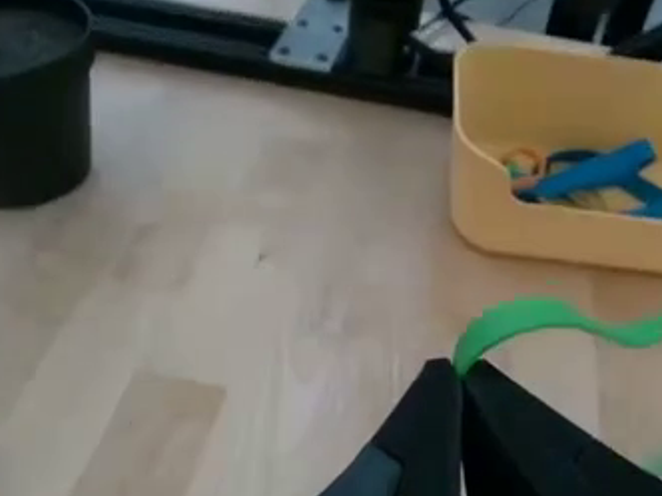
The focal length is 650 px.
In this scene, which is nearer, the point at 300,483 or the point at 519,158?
the point at 300,483

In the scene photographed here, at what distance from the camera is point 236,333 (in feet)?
1.152

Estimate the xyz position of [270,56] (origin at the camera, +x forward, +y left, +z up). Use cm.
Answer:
(52.8, 4.7, 15.3)

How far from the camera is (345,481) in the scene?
6.5 centimetres

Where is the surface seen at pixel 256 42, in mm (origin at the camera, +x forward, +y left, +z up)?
(557, 61, 172)

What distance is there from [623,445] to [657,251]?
126 mm

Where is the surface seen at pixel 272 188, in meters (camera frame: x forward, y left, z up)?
(0.441, 0.038, 0.040)

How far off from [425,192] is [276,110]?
141mm

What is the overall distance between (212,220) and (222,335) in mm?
93

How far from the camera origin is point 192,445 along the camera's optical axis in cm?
30.3

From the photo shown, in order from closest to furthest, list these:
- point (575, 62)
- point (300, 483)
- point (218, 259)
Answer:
point (300, 483) → point (218, 259) → point (575, 62)

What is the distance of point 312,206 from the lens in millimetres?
429

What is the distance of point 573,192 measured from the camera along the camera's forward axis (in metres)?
0.434

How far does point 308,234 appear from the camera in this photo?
1.344 feet

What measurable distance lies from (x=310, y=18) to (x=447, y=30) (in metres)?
0.133

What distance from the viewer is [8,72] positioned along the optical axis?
34.3cm

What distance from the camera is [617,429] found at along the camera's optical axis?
1.034ft

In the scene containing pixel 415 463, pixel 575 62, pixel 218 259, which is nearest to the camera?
pixel 415 463

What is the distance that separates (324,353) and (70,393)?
12.4cm

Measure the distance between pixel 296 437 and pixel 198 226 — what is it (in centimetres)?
15.9

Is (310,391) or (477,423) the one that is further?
(310,391)

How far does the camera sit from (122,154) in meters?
0.460

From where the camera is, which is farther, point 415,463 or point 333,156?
point 333,156
